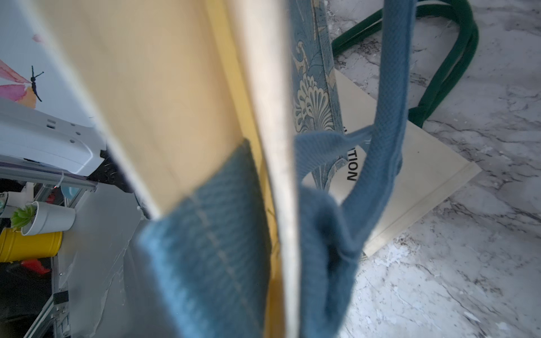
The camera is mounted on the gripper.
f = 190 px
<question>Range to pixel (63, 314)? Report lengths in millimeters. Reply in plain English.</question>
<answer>The distance from the camera to pixel (63, 314) is 525 mm.</answer>
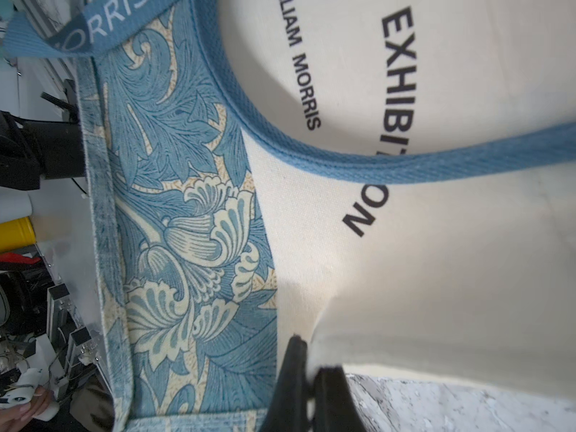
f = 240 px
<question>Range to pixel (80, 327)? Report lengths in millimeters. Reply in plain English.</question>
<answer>The distance from the camera to pixel (80, 327) is 613 mm.</answer>
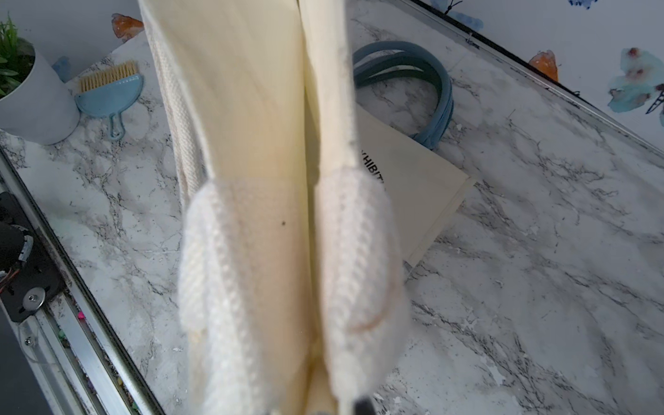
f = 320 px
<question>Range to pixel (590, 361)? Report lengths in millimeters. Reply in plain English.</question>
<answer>The distance from the camera to pixel (590, 361) is 401 mm.</answer>
